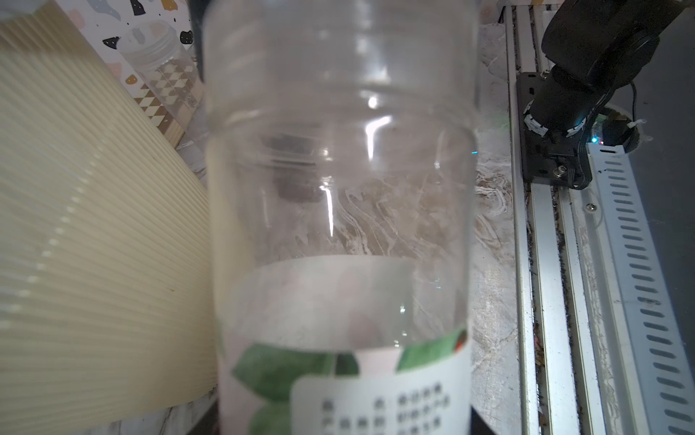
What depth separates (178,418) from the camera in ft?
0.794

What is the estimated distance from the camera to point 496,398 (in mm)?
223

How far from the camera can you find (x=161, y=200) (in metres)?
0.164

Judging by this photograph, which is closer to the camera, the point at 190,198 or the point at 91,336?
the point at 91,336

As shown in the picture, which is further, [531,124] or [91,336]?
[531,124]

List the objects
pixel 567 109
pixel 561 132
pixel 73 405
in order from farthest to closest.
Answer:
1. pixel 561 132
2. pixel 567 109
3. pixel 73 405

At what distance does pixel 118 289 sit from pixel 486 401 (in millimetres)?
289

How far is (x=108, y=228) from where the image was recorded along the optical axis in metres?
0.120

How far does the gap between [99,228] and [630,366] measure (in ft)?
1.339

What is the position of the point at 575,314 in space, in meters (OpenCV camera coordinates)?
(0.237, 0.084, 0.249)

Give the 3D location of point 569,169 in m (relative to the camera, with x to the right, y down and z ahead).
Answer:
(0.281, -0.066, 0.302)

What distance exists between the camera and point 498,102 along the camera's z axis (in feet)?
1.270

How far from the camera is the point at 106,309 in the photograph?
0.113 metres

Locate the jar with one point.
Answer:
(338,187)

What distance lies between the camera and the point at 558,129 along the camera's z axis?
1.048 ft

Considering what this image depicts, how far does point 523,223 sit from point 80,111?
1.286 ft

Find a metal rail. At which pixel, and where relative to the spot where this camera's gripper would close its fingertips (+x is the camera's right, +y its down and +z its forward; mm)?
(545,264), offset (226, -11, 177)

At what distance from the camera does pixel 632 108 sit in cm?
34.8

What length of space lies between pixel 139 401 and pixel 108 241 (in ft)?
0.271
